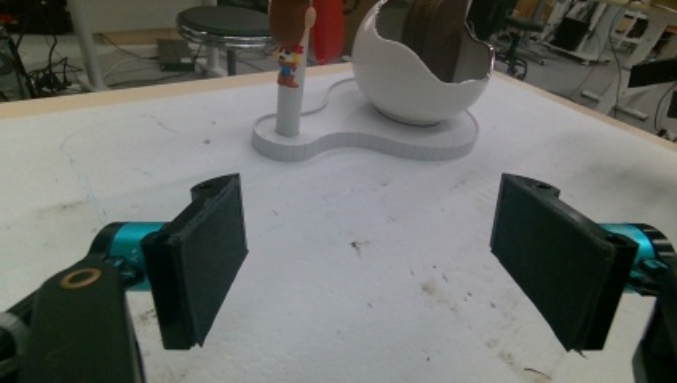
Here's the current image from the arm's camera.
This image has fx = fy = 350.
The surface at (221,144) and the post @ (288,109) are 2.5 in apart.
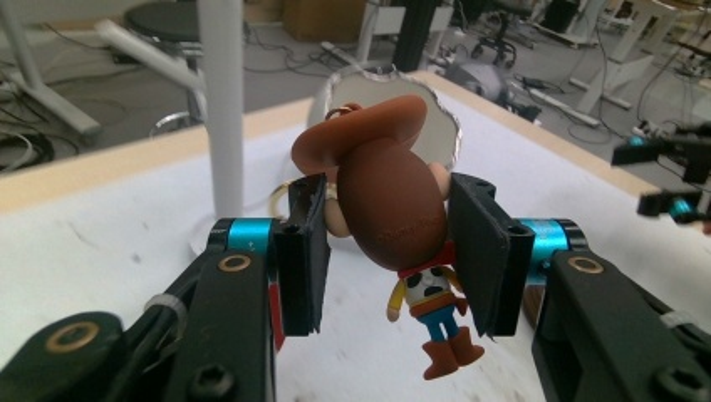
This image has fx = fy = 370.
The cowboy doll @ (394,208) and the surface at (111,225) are 10.7 in apart.
